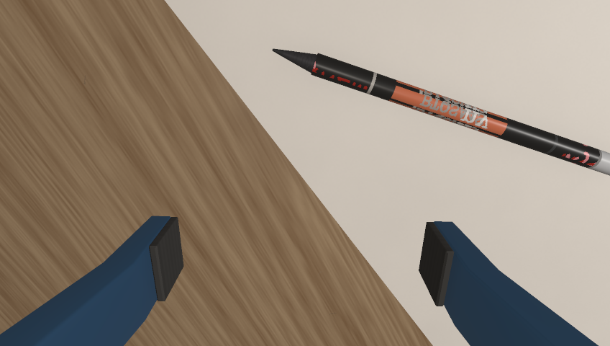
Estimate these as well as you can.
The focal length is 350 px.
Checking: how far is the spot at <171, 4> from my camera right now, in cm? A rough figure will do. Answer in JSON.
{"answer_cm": 12}

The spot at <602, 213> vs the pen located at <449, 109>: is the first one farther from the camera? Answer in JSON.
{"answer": true}

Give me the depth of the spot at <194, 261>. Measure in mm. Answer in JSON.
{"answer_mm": 160}

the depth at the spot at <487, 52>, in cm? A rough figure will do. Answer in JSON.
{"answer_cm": 13}

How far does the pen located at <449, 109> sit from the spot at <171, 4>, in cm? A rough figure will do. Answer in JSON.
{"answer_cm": 11}

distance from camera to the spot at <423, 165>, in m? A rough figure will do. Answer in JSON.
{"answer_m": 0.14}

